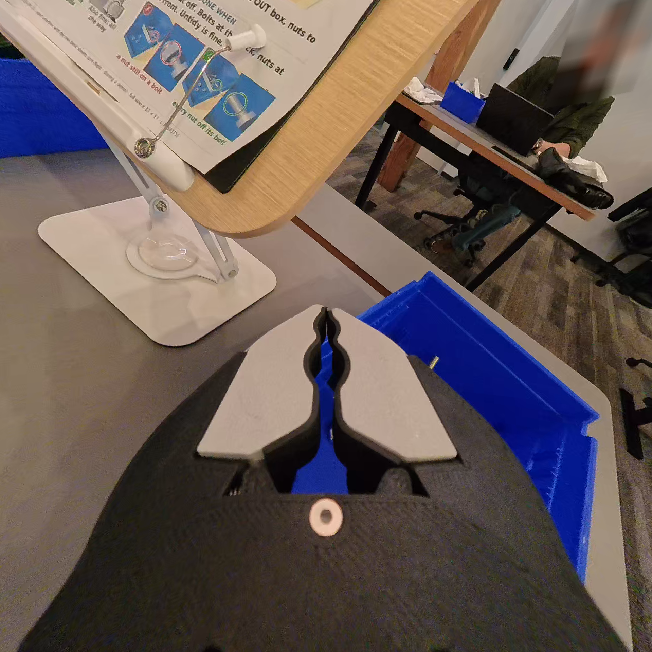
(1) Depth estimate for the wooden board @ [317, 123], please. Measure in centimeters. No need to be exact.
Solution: Roughly 15 cm.
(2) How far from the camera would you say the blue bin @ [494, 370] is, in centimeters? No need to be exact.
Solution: Roughly 30 cm.
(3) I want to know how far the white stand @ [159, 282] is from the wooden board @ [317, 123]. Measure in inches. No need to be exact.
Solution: Roughly 10 in.
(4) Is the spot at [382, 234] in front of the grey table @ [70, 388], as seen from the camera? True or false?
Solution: False.
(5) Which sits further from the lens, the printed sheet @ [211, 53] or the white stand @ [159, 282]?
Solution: The white stand.
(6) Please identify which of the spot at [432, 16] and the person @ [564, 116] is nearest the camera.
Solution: The spot at [432, 16].
